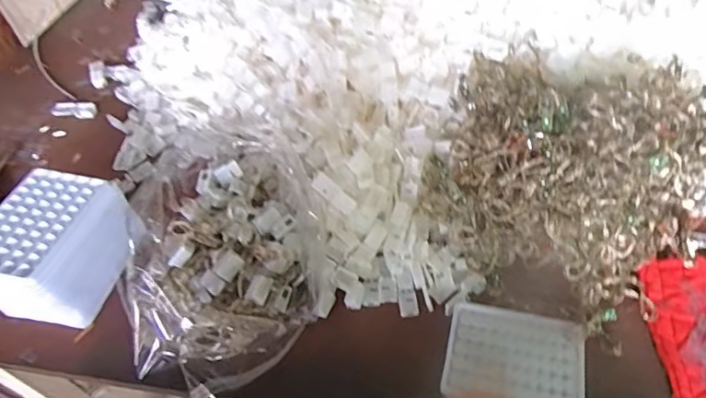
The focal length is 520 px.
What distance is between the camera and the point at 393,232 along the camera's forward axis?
56.1 centimetres

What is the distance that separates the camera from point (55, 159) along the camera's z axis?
2.495 ft

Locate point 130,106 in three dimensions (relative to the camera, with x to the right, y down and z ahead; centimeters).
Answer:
(-31.9, -13.6, 79.5)

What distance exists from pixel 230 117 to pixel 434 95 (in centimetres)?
28.5

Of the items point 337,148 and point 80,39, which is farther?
point 80,39

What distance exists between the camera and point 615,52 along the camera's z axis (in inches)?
24.99

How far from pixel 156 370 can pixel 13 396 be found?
96.7 cm

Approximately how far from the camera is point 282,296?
0.543 meters

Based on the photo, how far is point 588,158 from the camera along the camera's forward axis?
466mm

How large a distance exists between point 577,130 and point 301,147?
12.31 inches

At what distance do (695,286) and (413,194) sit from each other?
12.64 inches

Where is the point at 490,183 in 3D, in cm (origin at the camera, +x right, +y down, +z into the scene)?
(14.2, -1.6, 51.6)

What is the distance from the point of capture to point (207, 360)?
1.582 feet

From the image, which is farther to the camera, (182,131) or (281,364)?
(182,131)

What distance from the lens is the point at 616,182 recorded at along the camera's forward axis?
1.564ft

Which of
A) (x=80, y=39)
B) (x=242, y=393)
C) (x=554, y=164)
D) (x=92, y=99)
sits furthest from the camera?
(x=80, y=39)

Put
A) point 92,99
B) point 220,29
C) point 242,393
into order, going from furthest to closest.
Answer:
point 92,99 > point 220,29 > point 242,393

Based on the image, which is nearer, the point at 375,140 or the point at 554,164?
the point at 554,164

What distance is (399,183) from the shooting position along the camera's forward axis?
0.569 meters

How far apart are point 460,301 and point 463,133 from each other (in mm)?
182

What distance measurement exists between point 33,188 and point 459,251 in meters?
0.451

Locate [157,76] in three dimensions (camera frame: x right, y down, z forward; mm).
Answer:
(-270, -174, 762)

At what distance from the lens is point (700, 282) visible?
1.726 feet
